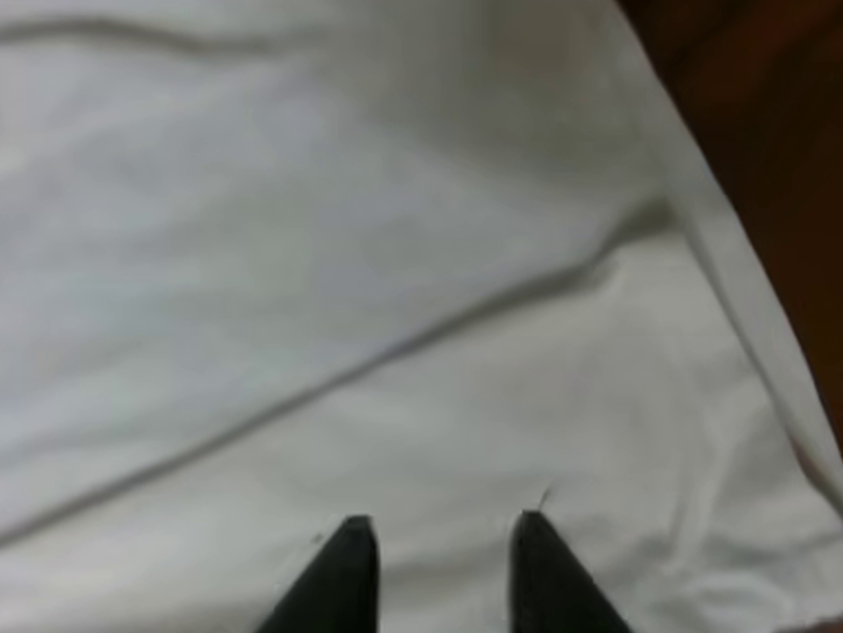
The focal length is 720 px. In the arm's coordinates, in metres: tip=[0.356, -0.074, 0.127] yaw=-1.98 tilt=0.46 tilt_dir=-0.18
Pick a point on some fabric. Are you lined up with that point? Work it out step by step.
Fabric: at (295, 288)
Spot straight below the gripper: (495, 424)
Offset right in the picture ≈ -0.066 m
Offset up in the picture ≈ 0.043 m
Picture right, in the arm's axes = (cos(yaw), sin(yaw)) = (cos(-1.98), sin(-1.98)) = (-0.398, -0.917)
Picture up, in the arm's axes = (-sin(yaw), cos(yaw)) = (0.917, -0.398)
Move = offset right · picture right + offset up · picture up = -0.066 · (-0.398, -0.917) + 0.043 · (0.917, -0.398) = (0.066, 0.043) m
Target = tip + move = (0.356, -0.074) + (0.066, 0.043) = (0.422, -0.031) m
Length of the move = √(0.066² + 0.043²) = 0.079 m
Lined up (within 0.02 m)? 0.079 ≥ 0.02, so no
